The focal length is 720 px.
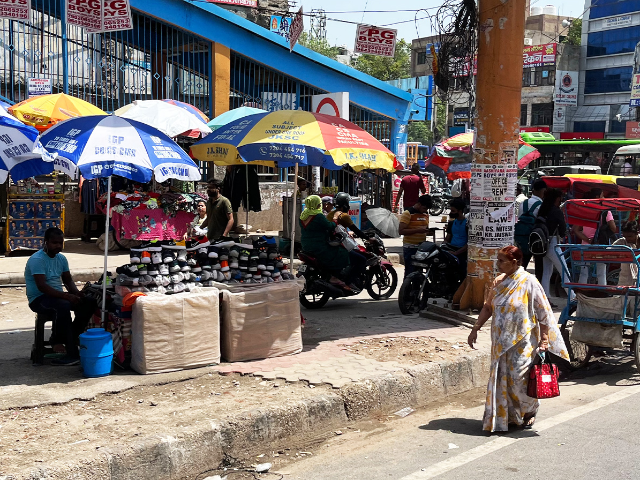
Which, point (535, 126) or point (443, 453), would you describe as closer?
point (443, 453)

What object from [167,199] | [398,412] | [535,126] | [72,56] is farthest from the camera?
[535,126]

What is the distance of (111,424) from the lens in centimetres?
540

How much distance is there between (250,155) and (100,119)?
1.85m

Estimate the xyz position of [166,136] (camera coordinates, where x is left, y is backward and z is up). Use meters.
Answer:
(1.52, -7.12, 1.03)

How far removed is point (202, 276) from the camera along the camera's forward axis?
7.21 m

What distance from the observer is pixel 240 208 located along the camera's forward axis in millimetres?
16472

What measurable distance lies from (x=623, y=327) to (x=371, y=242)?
14.6ft

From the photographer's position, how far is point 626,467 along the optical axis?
4954 mm

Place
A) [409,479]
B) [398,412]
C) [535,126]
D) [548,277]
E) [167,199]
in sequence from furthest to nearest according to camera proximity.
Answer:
[535,126]
[167,199]
[548,277]
[398,412]
[409,479]

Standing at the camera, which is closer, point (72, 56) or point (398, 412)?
point (398, 412)

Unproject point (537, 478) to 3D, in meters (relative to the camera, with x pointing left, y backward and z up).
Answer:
(-1.46, -4.81, -1.60)

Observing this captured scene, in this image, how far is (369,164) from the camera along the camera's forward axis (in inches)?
312

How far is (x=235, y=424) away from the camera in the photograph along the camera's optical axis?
548 centimetres

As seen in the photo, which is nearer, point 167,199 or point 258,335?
point 258,335

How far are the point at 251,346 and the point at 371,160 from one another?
2440 mm

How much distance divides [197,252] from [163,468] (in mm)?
2845

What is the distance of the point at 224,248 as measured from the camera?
765 cm

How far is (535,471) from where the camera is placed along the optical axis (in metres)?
4.93

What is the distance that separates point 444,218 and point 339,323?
58.2 ft

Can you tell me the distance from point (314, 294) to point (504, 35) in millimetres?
4380

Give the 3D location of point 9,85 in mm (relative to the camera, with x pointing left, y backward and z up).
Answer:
(6847, -15776, 3395)

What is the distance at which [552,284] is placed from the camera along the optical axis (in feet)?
37.6
